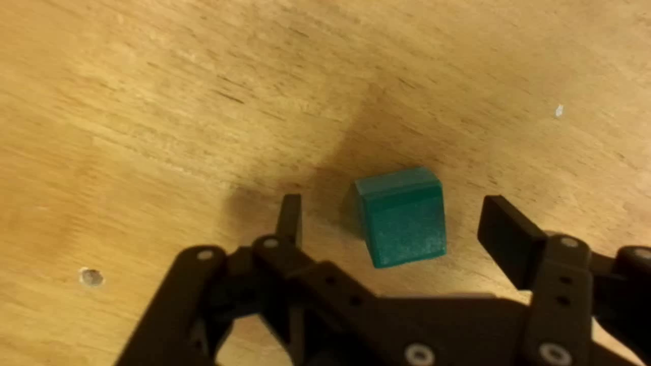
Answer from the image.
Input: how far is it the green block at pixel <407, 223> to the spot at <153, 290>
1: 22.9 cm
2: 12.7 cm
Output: 2
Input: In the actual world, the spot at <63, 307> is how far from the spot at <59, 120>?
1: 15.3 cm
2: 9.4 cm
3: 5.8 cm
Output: 2
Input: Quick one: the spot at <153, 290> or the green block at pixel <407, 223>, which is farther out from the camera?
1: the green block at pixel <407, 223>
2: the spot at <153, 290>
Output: 2
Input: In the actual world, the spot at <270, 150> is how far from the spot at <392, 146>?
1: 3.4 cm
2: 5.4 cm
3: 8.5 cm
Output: 2
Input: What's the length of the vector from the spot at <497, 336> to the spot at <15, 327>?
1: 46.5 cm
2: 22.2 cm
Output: 2
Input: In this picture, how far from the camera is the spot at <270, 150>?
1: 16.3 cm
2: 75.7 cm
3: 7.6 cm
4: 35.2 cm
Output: 1
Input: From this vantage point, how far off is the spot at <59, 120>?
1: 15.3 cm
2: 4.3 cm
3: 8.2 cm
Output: 1
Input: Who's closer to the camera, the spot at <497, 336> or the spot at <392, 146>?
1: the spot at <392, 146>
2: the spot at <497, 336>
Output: 2
